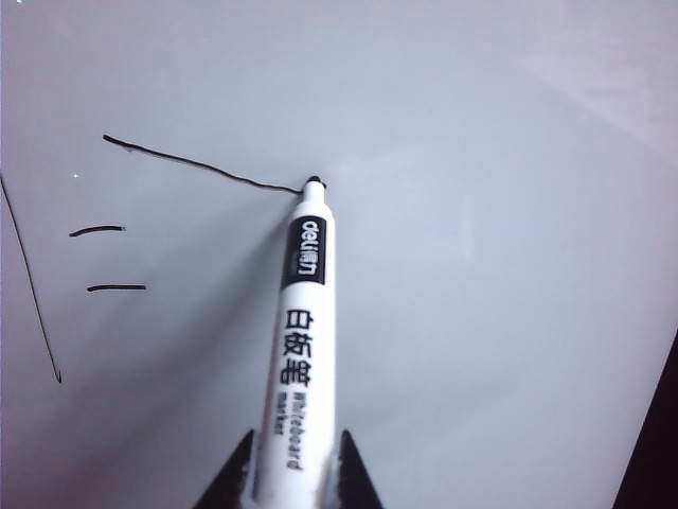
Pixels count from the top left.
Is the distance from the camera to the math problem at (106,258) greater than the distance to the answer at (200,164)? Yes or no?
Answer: yes
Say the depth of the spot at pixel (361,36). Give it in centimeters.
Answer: about 14.8 centimeters
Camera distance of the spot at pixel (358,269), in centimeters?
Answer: about 18.7 centimeters
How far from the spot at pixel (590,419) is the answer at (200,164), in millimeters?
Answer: about 185 millimeters
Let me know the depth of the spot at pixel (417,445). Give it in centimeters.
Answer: about 22.6 centimeters
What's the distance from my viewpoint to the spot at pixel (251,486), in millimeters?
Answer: about 86 millimeters
